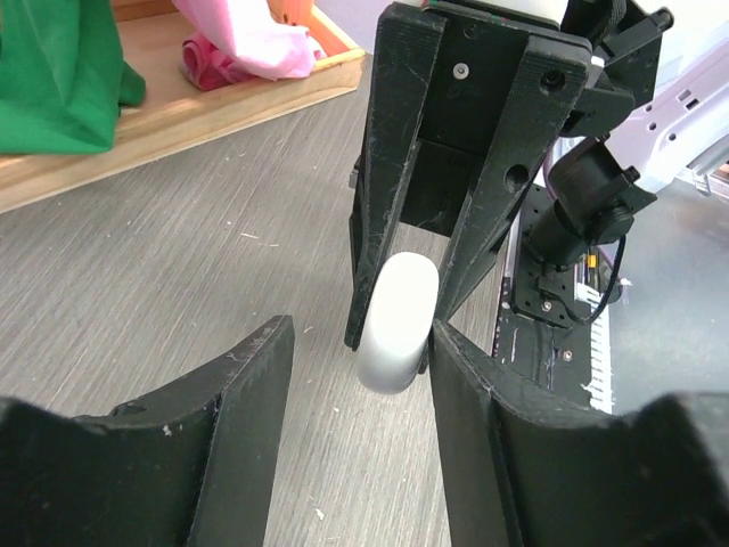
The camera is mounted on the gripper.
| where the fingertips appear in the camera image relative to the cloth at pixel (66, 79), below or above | Below. |
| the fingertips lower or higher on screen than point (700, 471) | Higher. |
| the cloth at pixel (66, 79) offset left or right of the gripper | 21.8 centimeters to the left. |
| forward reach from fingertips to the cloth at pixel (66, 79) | 23.4 centimeters. |
